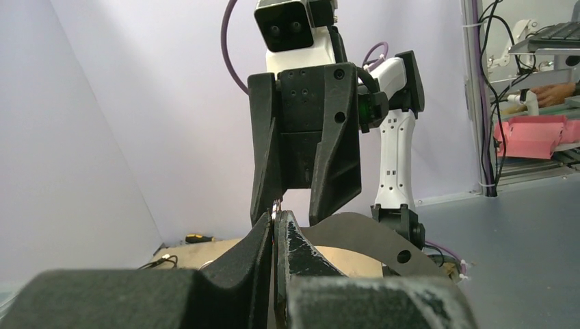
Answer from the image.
Input: Let me know the depth of the spot at (447, 121). Use inches. Just the number.
Output: 29.0
Input: If you stretched a string from the spot at (11, 160) straight to the spot at (526, 162), how long would it be in inches? Just the number.
Output: 52.4
Input: Estimate the camera's range to the spot at (525, 277). Use inches. Just the number.
Output: 19.3
Input: Could you estimate how far the spot at (124, 156) is from the camera in inches? Just the number.
Output: 37.4
Input: Say the depth of the spot at (11, 160). Use inches. Just the number.
Output: 25.5
Input: the depth at the spot at (346, 167) in inches? Just the number.
Output: 8.6
Input: Please estimate how far the spot at (343, 134) lies from the spot at (447, 121). Use inches. Just the number.
Output: 25.3
